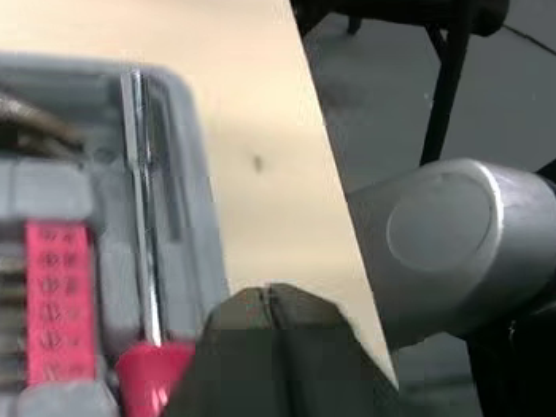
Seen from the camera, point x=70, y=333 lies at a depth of 5.2 in.
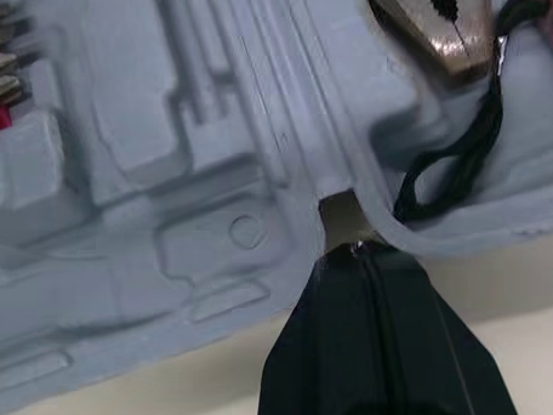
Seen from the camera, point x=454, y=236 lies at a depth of 3.4 in.
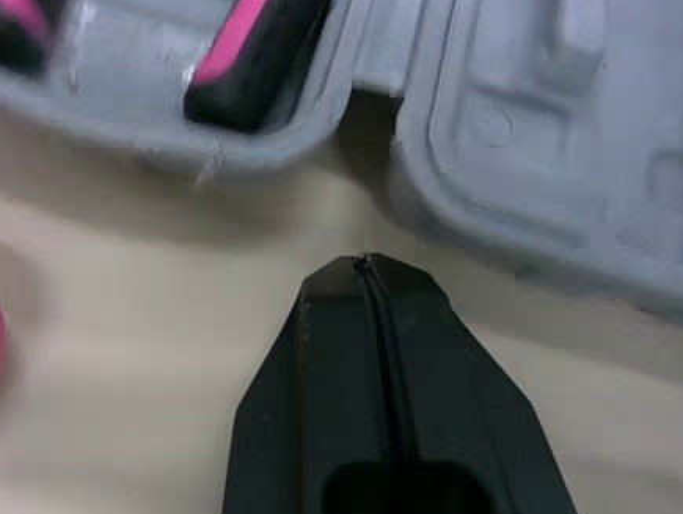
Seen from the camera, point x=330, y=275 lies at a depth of 3.2 in.
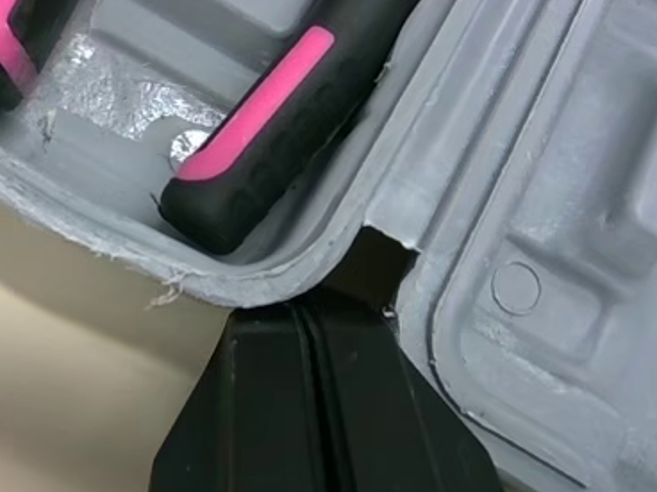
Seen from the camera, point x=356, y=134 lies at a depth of 3.5 in.
